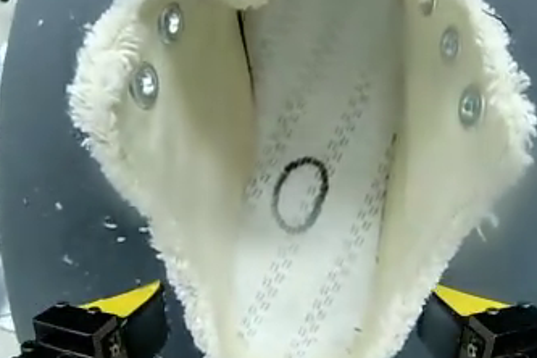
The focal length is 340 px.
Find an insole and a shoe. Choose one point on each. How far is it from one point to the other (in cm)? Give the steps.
Insole: pixel (324, 42), depth ~ 15.7 cm
Shoe: pixel (297, 91), depth ~ 15.2 cm
Gap in the image plane ~ 2.9 cm
Depth gap = 15.7 - 15.2 = 0.5 cm
Straight-line distance = sqrt(gap in the image plane**2 + depth gap**2) = sqrt(2.9**2 + 0.5**2) = 2.9 cm
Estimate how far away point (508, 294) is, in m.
0.154
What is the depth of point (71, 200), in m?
0.155
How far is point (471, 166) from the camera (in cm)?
6.8
